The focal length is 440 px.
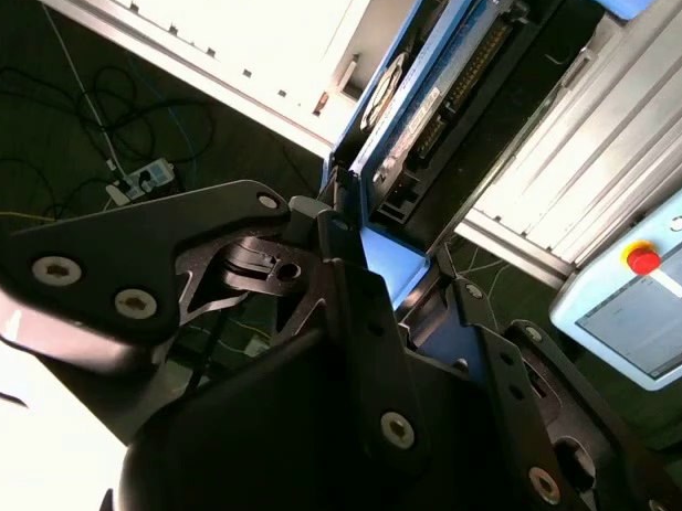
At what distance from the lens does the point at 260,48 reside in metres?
0.427

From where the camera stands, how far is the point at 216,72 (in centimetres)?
44.0

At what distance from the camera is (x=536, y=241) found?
51.6cm

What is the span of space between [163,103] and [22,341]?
1.366 m

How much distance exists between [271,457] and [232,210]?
58 millimetres

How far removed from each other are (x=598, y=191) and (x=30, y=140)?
1532 mm

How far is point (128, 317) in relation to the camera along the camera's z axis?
66mm

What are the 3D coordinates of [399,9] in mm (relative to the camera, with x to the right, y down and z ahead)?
(53, -225, 395)

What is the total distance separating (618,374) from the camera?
64.81 inches

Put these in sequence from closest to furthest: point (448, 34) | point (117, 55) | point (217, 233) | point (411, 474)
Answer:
point (411, 474), point (217, 233), point (448, 34), point (117, 55)

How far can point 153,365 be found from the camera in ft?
0.227

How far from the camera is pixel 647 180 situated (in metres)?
0.471

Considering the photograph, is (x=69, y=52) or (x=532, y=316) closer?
(x=69, y=52)

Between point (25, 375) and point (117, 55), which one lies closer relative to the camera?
point (25, 375)

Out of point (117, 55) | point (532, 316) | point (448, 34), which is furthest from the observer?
point (532, 316)

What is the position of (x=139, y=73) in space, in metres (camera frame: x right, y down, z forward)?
(-0.567, -0.514, 1.225)

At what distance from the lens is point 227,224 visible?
0.096m

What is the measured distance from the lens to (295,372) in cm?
7.6

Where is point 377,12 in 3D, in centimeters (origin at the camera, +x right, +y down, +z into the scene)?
(3.4, -22.4, 40.0)

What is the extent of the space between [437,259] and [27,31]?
1501 millimetres

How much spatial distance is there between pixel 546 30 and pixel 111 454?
0.127m

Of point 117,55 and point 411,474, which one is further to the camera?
point 117,55

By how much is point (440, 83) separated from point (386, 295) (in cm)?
6.8
